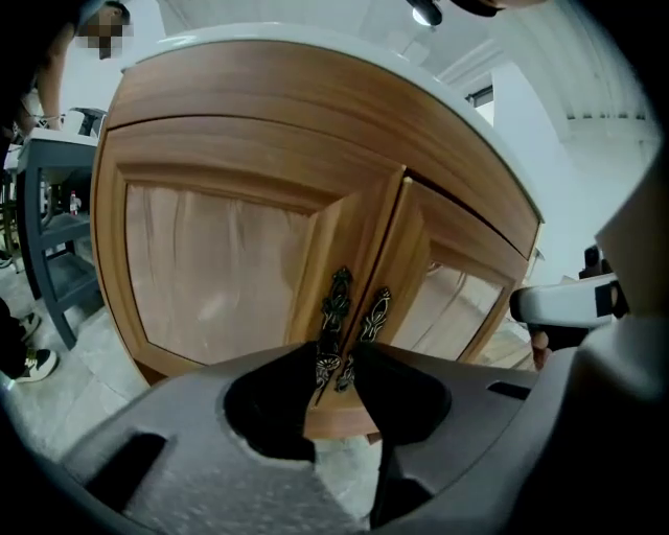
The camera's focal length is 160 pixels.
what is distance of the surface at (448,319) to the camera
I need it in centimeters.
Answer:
16.0 cm
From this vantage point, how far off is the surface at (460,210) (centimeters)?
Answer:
11.2 cm
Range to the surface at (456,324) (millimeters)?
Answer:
166 mm
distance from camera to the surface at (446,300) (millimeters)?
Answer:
149 mm
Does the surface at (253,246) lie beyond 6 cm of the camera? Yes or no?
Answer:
Yes
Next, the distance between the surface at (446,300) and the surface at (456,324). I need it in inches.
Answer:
2.1 in
